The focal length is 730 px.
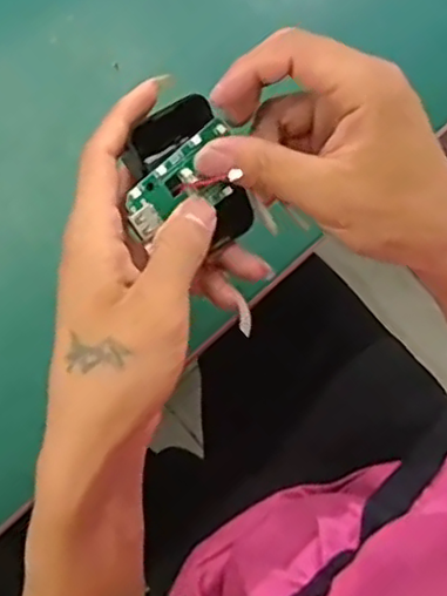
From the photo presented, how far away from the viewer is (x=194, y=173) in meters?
0.319

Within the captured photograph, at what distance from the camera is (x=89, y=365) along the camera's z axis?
11.40 inches

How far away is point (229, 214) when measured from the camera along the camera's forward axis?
0.344 m

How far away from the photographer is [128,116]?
12.26 inches

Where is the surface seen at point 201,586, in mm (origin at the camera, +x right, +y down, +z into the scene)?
(-20, 209, 587)

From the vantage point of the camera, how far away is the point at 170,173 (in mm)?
314

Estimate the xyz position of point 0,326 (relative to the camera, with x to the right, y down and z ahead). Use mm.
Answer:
(-143, 17, 463)

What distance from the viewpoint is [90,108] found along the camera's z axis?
0.482 metres

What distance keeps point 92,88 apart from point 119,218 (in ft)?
0.704

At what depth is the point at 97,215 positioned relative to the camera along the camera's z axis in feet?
0.980

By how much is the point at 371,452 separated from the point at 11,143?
0.439 metres

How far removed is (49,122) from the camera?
47.7 centimetres

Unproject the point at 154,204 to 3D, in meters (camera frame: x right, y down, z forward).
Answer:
(-0.030, -0.041, 0.312)

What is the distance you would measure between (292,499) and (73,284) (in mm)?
364

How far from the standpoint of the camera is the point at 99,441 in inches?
11.20
